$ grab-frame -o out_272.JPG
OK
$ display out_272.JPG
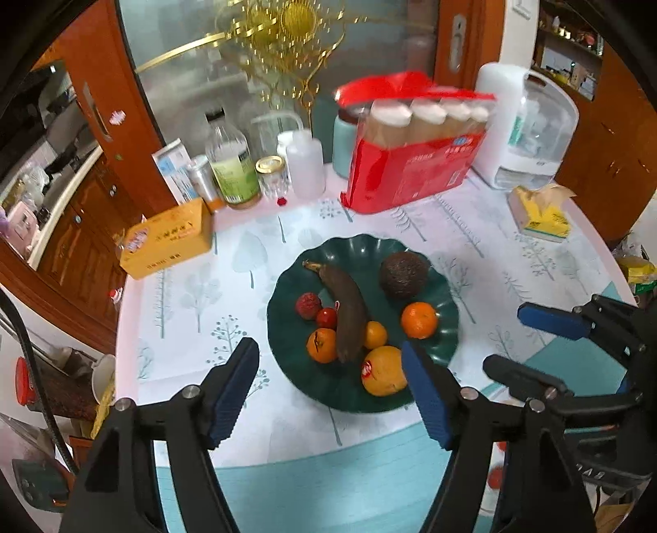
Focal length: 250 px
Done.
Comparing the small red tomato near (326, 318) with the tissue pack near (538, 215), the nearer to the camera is the small red tomato.
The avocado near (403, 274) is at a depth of 11.6 inches.
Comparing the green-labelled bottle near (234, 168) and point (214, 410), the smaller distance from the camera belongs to point (214, 410).
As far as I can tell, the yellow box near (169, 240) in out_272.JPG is 14.2 inches from the camera.
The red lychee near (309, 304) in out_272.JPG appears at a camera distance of 12.1 inches.
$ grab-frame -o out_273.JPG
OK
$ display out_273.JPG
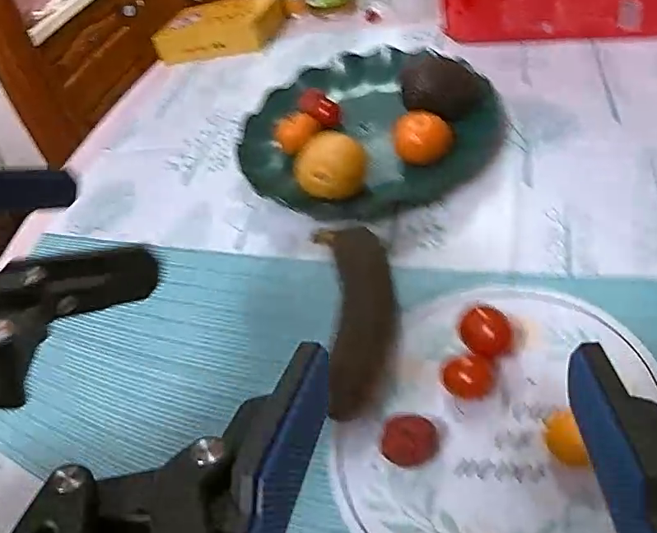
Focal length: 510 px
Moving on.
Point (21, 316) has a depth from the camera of 4.4 inches.
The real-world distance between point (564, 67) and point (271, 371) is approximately 16.4 inches.
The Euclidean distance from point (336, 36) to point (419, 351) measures 18.5 inches.
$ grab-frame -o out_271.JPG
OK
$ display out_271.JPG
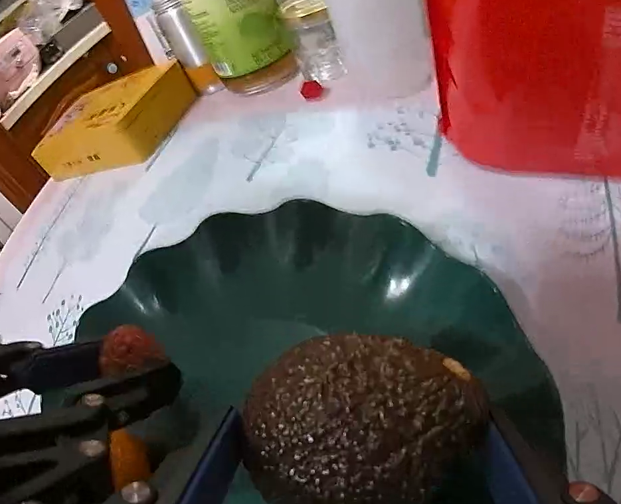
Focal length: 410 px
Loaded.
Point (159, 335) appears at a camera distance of 7.7 inches.
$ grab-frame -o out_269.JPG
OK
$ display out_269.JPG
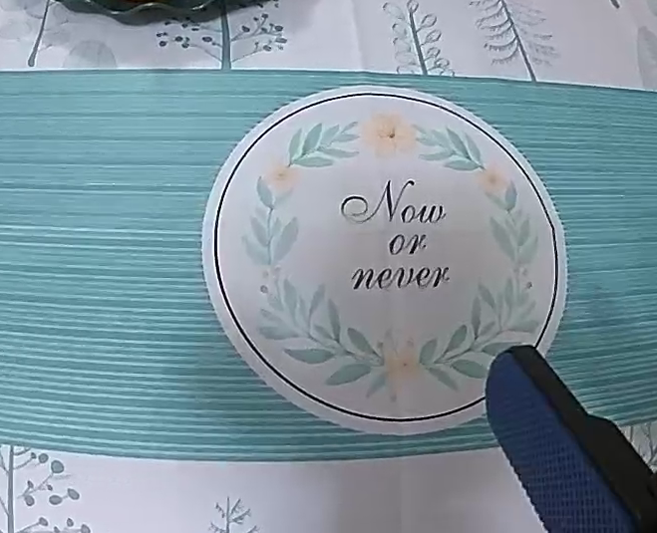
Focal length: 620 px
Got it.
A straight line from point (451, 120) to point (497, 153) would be 1.4 inches long.
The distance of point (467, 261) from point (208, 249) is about 5.5 inches.
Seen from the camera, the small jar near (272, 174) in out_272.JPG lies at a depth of 16.7 inches.
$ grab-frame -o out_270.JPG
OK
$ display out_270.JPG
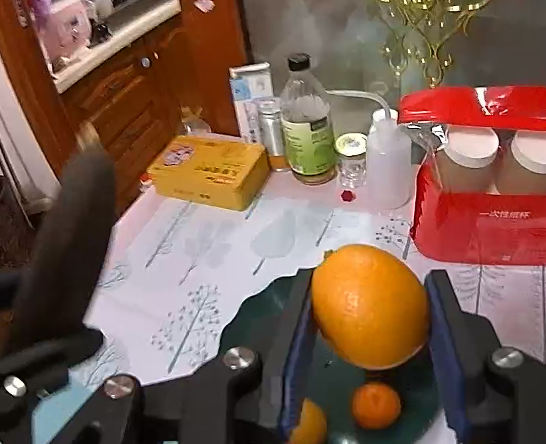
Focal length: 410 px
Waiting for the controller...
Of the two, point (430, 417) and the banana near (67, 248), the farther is point (430, 417).
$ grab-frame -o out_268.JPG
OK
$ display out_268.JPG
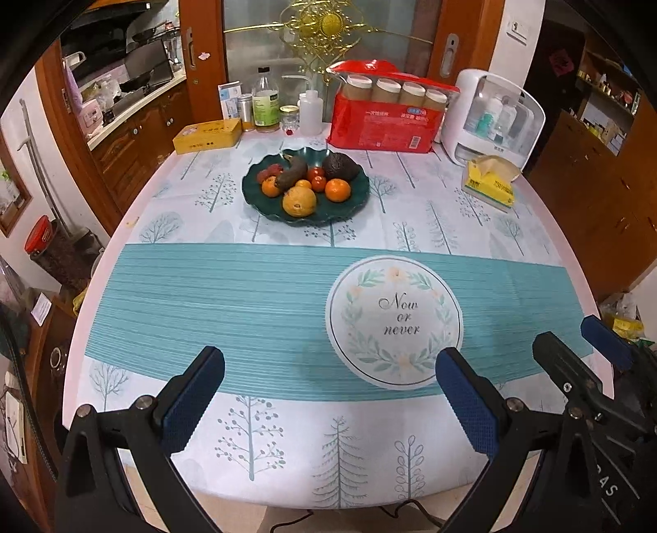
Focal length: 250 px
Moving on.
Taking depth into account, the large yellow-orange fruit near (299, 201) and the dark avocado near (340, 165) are 4.9 inches apart.
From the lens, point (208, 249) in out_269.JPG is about 12.3 inches away.
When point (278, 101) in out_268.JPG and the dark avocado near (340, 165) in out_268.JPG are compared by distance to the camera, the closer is the dark avocado near (340, 165) in out_268.JPG.
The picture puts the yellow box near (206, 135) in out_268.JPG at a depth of 20.8 inches.
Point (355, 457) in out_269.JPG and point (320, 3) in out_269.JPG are 11.5 inches apart.
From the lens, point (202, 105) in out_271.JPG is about 14.4 inches away.
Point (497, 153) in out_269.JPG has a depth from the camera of 14.3 inches.
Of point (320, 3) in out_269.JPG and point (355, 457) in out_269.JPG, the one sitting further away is point (320, 3) in out_269.JPG.
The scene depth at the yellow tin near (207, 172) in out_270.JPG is 24.2 inches.
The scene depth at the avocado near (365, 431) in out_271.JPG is 3.5 inches.
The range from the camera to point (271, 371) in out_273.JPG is 13.1 inches.
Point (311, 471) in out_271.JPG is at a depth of 3.4 inches.
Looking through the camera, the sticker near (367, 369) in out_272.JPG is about 9.7 inches away.
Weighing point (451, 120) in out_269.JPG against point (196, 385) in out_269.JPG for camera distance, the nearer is point (196, 385) in out_269.JPG.
